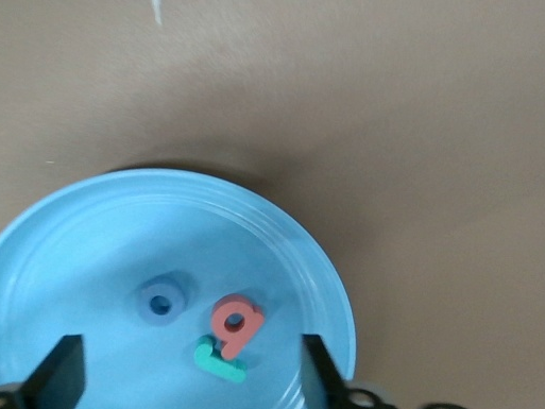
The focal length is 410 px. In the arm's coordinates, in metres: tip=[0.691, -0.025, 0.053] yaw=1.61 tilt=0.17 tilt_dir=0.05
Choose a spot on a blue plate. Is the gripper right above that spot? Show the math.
Blue plate: at (65, 271)
Going straight down, the gripper lands at: (199, 280)
Offset right in the image ≈ -0.071 m
Offset up in the image ≈ 0.008 m
Image right, in the arm's axes = (cos(yaw), sin(yaw)) = (cos(1.61), sin(1.61)) = (-0.039, 0.999)
Image up, in the arm's axes = (-sin(yaw), cos(yaw)) = (-0.999, -0.039)
Move = offset right × image right + offset up × image up = -0.071 × (-0.039, 0.999) + 0.008 × (-0.999, -0.039) = (-0.005, -0.071) m
Target = tip + move = (0.691, -0.025) + (-0.005, -0.071) = (0.686, -0.096) m
Distance to move = √((-0.005)² + (-0.071)²) = 0.071 m
Lined up (within 0.02 m)? 0.071 ≥ 0.02, so no
